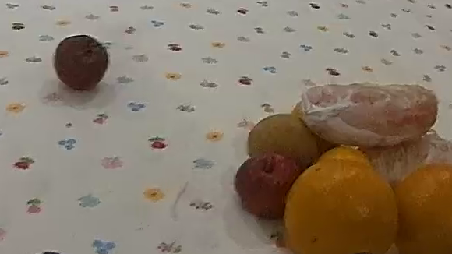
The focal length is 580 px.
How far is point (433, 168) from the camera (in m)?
0.20
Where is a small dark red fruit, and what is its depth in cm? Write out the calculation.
Position in the image: (80, 60)
Opposite edges: (67, 86), (92, 37)
Size in the image = sqrt((92 - 67)**2 + (86 - 37)**2) = 55 px
Physical size ~ 2.5 cm
Distance from the camera = focal length * physical size / size in the image = 580 * 2.5 / 55 = 26.4 cm
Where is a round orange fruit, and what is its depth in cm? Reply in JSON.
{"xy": [448, 208], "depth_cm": 18.6}
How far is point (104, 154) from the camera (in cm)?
23.4
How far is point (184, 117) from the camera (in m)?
0.26
